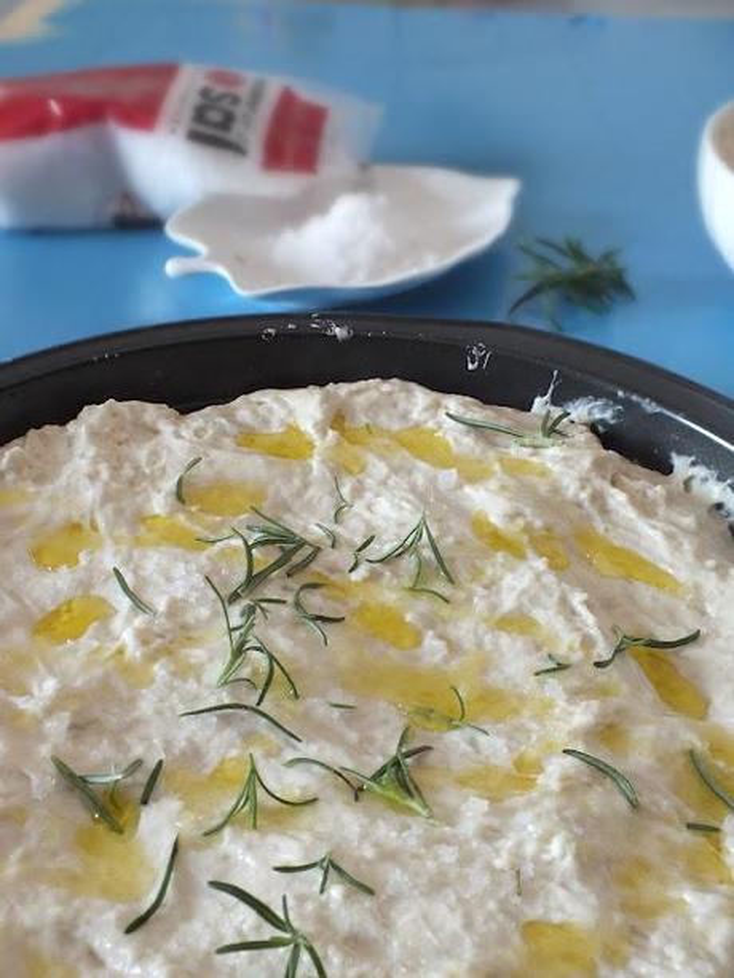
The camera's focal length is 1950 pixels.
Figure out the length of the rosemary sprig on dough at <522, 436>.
about 4cm

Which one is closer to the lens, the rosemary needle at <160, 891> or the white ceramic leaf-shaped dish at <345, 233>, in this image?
the rosemary needle

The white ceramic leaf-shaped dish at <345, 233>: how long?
about 13cm

